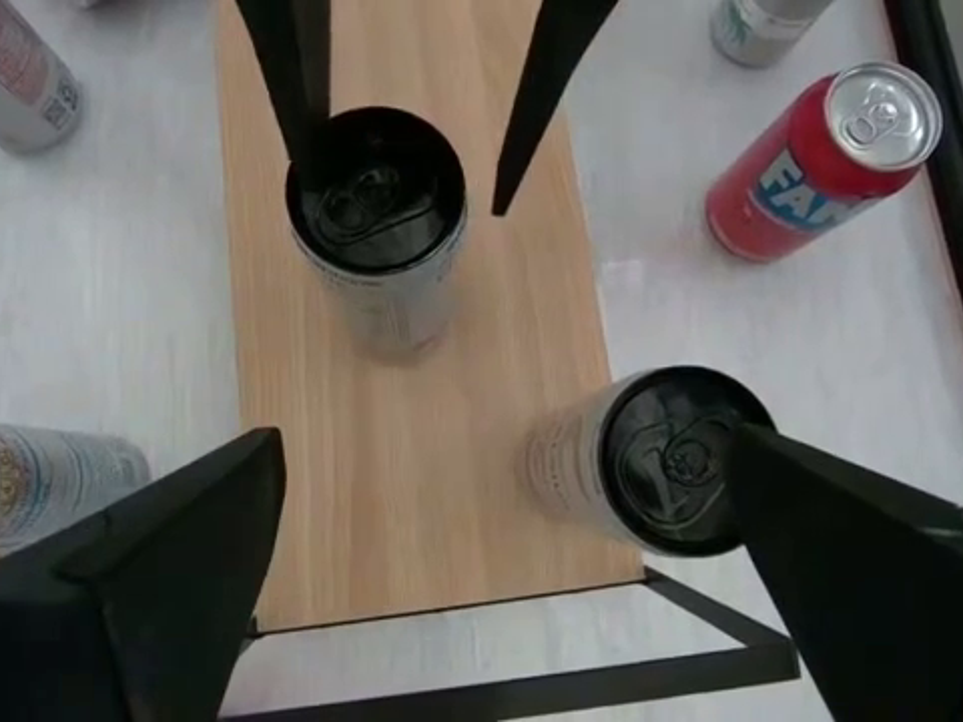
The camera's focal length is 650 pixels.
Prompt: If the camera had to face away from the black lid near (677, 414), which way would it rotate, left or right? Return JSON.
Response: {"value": "left"}

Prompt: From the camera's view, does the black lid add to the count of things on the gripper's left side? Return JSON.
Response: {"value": "no"}

